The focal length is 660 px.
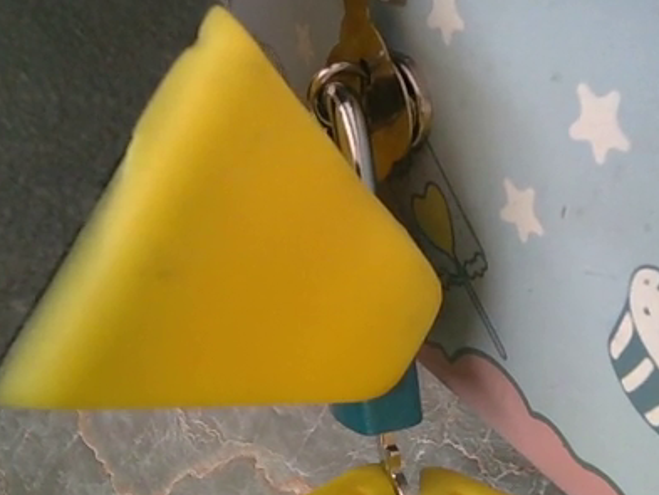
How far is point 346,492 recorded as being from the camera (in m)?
0.083

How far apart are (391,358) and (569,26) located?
0.039 metres

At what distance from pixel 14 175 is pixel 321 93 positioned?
40 mm

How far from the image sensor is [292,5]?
3.88 inches

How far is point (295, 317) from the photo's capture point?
0.063m

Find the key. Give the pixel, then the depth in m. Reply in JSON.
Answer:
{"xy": [396, 467], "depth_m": 0.088}

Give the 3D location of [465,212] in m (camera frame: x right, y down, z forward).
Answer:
(0.017, -0.004, 0.079)

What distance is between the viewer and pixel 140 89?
0.176 ft

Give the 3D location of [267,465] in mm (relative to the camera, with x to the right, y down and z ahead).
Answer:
(-19, 69, 211)

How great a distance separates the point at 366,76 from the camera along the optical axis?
0.271 ft

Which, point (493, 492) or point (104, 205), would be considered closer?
point (104, 205)

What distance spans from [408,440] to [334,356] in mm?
130

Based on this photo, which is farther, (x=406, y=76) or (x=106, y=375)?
(x=406, y=76)

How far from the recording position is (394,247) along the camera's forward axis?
6.8cm

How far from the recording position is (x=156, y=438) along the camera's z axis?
0.801 feet

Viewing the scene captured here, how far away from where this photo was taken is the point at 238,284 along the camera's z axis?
5.9 centimetres

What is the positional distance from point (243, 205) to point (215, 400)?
0.73 inches
